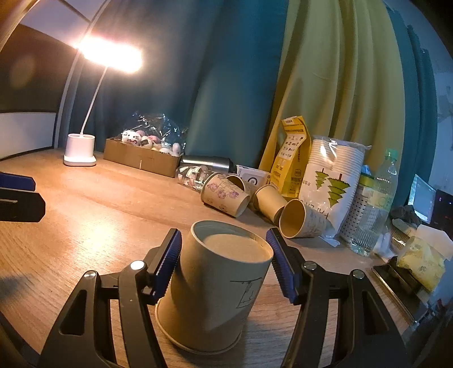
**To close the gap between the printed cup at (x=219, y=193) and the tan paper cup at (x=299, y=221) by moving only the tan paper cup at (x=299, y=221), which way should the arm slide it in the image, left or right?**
left

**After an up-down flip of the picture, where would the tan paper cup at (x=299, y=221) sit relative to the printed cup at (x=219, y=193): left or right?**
right

